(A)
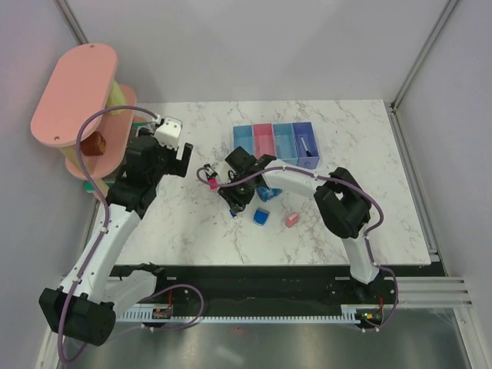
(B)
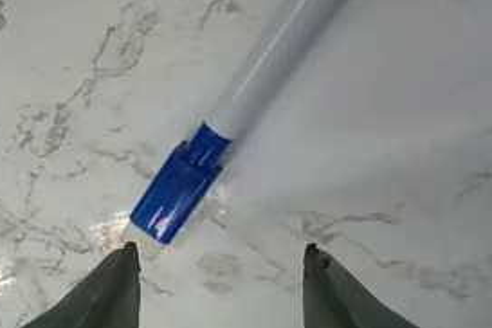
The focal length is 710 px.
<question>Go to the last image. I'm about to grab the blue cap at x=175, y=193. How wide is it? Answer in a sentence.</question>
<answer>I'd say 1.3 cm.</answer>
